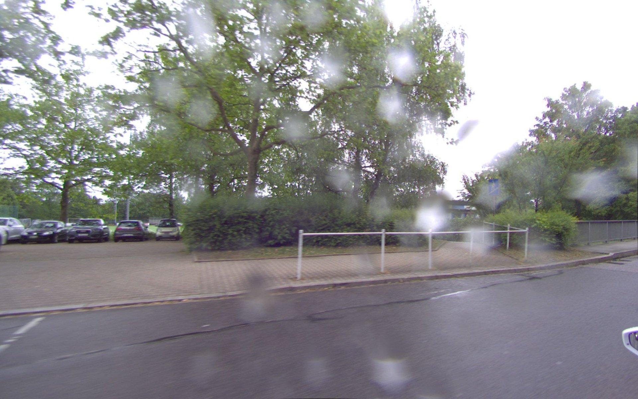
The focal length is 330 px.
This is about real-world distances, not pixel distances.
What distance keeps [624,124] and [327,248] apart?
3184 centimetres

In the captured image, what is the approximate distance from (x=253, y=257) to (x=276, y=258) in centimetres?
69

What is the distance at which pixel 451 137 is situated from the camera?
1062 cm

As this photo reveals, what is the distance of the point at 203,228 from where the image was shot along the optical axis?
1044 centimetres

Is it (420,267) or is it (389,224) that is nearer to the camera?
(420,267)

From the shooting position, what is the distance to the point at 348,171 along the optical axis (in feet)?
68.4

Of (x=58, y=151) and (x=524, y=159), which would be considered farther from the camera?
(x=58, y=151)

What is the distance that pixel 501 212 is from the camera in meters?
15.1

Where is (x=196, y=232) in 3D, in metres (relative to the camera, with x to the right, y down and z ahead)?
(-3.98, 0.92, 10.41)

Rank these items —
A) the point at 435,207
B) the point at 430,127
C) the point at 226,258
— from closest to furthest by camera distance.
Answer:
the point at 226,258
the point at 430,127
the point at 435,207

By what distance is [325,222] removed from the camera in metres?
12.0

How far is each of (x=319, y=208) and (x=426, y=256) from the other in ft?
13.7

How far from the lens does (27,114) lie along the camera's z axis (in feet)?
75.6

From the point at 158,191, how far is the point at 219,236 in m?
19.9

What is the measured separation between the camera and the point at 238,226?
1072 cm

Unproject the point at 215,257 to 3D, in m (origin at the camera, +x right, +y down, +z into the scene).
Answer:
(-3.14, 1.59, 9.74)

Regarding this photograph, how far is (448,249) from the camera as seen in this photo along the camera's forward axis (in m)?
11.4

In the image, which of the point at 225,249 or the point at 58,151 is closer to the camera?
the point at 225,249

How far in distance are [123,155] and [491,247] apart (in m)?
23.8

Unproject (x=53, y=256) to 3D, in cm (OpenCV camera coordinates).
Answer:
(-853, 168, 1041)

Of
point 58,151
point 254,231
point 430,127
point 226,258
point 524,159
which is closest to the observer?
point 226,258

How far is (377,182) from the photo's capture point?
18787 mm

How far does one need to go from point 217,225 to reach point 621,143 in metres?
33.4
